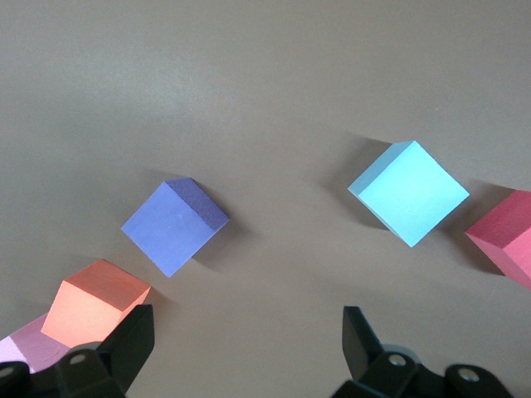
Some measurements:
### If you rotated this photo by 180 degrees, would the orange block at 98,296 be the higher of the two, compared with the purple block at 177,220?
yes

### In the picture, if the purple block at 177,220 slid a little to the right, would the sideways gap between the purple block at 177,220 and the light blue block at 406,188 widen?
no

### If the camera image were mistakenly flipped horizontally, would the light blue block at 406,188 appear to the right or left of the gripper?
left

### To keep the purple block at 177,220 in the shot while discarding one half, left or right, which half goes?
right

